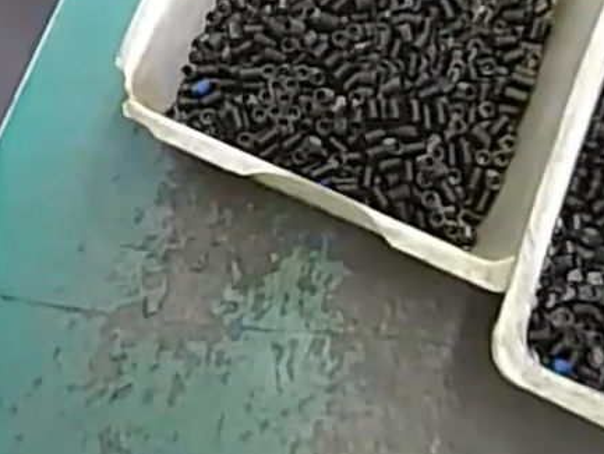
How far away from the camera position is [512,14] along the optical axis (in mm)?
347

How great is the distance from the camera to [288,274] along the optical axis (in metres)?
0.331

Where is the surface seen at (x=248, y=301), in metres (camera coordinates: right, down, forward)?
(-0.019, 0.024, 0.329)

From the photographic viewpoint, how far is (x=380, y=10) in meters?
0.332

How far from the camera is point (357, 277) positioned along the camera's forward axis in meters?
0.333

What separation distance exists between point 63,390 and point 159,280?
48 millimetres

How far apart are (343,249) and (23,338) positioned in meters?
0.114

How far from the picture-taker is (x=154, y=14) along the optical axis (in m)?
0.294

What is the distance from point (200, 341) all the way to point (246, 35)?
0.349 feet

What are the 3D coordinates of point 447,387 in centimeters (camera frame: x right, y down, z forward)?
(4.6, 5.1, 32.7)

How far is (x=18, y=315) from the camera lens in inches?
12.69

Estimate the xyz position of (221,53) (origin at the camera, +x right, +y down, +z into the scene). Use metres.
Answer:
(-0.029, -0.061, 0.325)

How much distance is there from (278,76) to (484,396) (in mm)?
126

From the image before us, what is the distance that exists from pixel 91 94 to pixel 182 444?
128mm

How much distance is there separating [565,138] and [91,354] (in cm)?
16.7

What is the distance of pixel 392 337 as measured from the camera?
12.98 inches

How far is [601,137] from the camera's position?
0.318 m

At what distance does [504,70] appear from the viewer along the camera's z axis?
0.336m
